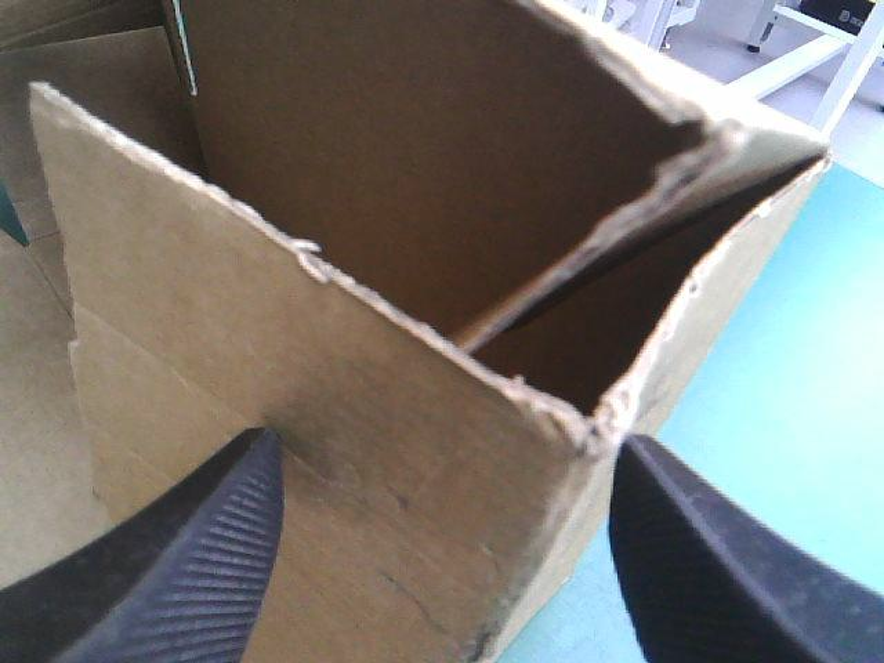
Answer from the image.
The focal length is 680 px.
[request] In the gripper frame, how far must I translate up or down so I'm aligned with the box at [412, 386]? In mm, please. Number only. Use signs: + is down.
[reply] -24
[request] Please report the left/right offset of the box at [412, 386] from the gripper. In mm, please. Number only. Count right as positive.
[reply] -6
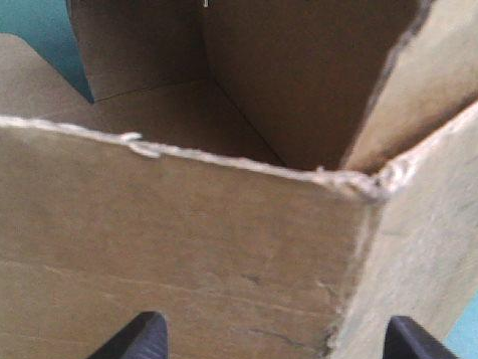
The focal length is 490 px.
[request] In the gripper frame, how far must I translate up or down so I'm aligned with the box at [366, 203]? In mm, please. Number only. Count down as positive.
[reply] -42
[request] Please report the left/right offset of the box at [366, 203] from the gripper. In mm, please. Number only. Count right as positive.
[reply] +17
